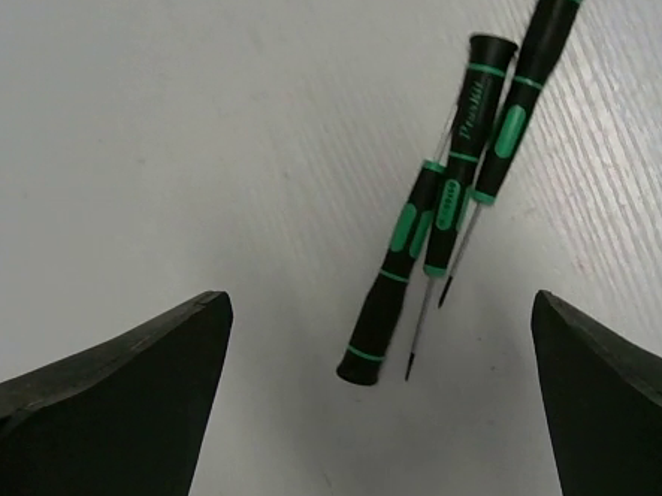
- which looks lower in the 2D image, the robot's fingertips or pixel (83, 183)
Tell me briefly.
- The robot's fingertips are lower in the 2D image.
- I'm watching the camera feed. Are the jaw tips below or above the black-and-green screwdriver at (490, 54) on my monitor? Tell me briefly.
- In the image, the jaw tips are below the black-and-green screwdriver at (490, 54).
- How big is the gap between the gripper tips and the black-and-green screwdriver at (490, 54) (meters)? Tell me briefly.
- The separation between the fingertips and the black-and-green screwdriver at (490, 54) measures 0.125 m.
